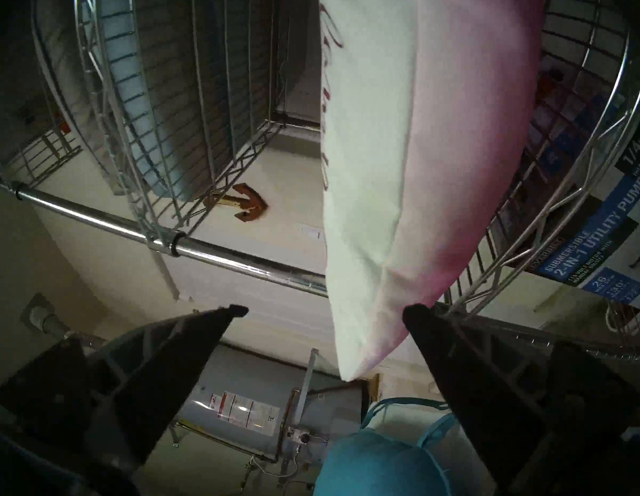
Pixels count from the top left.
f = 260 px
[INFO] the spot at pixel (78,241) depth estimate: 150.5 cm
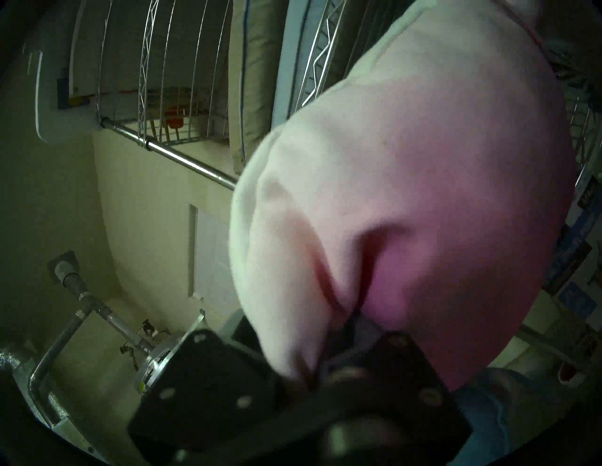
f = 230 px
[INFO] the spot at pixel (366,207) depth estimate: 7.8 cm
